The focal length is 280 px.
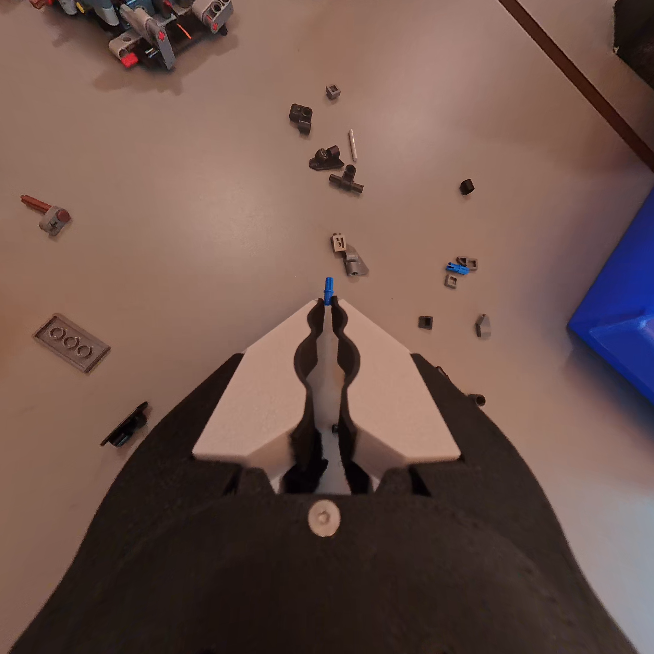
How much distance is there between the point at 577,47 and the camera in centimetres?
26.3

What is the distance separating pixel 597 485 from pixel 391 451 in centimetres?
21.4

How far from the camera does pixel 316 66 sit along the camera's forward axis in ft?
0.677

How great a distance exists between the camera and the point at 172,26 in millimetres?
182

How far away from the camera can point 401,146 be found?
0.207m

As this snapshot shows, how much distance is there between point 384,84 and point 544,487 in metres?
0.308

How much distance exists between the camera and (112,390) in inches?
5.67

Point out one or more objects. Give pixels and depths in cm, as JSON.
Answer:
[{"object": "blue bin", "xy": [625, 318], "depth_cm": 15.7}, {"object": "small blue pin", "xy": [328, 288], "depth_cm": 15.2}]

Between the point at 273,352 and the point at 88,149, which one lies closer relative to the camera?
the point at 273,352

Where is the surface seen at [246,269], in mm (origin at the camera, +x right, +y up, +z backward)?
(-50, 35, -169)

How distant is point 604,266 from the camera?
0.712 feet

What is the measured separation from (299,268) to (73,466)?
15.5cm

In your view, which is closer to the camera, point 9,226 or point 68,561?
point 68,561

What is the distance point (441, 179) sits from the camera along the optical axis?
207 millimetres

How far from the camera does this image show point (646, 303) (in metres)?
0.152

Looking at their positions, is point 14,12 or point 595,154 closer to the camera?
point 14,12

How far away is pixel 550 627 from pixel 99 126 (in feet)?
0.888

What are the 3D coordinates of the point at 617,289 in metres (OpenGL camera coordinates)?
(0.191, 0.025, -0.182)
